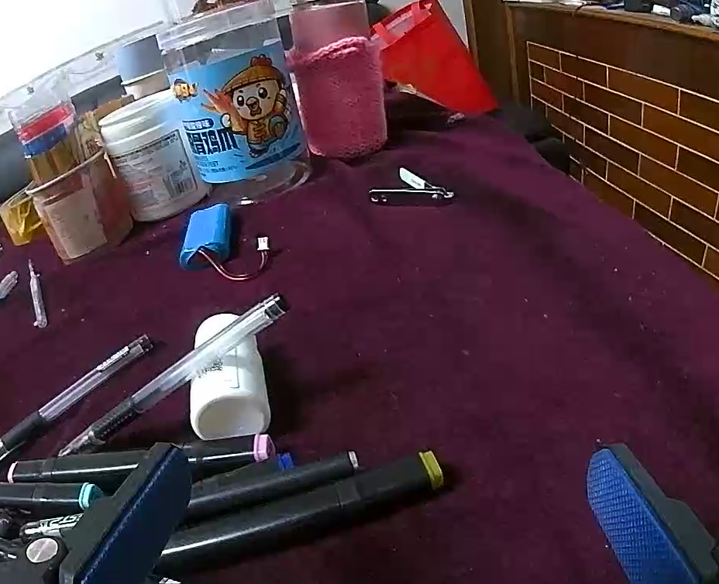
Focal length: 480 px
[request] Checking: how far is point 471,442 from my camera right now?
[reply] 17.2 centimeters
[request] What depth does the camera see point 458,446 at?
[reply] 17.2 centimeters
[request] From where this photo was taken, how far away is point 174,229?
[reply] 37.5 centimeters
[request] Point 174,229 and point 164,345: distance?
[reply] 15.1 centimeters
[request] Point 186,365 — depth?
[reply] 19.1 centimeters
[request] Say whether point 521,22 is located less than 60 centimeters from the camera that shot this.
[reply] Nope
